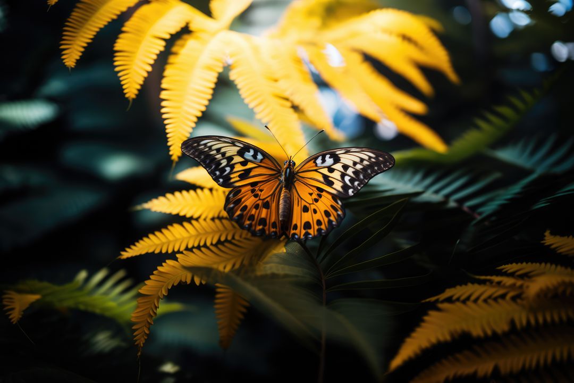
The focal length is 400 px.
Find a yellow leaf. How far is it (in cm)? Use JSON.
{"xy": [189, 85], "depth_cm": 15.1}
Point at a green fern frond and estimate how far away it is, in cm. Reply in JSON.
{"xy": [480, 131], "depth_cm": 21.1}
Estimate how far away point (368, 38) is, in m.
0.20
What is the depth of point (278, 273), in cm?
12.2
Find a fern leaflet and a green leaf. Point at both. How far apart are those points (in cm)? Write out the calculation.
Fern leaflet: pixel (186, 236), depth ≈ 14.4 cm
Green leaf: pixel (382, 283), depth ≈ 13.6 cm
Offset across the image ≈ 7.0 cm
Depth offset = 14.4 − 13.6 = 0.8 cm
Distance = √(offset across the image² + depth offset²) = √(7.0² + 0.8²) = 7.0 cm
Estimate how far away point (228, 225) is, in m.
0.15
